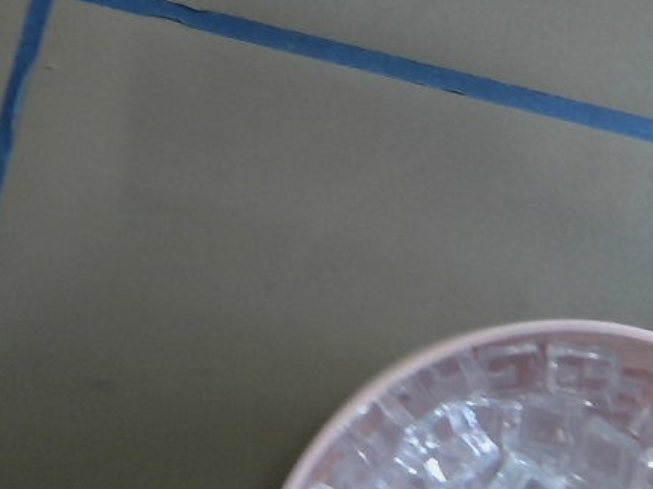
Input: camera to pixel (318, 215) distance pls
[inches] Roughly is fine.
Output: about 13 inches
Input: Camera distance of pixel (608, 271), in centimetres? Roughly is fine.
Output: about 33 centimetres
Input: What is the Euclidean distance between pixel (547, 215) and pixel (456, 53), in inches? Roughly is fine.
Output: about 3 inches
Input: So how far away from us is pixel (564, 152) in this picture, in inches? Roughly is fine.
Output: about 13 inches
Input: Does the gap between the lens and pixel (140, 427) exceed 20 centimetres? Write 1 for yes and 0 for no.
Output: 1
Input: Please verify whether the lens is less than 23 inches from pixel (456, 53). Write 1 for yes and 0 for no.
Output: 1
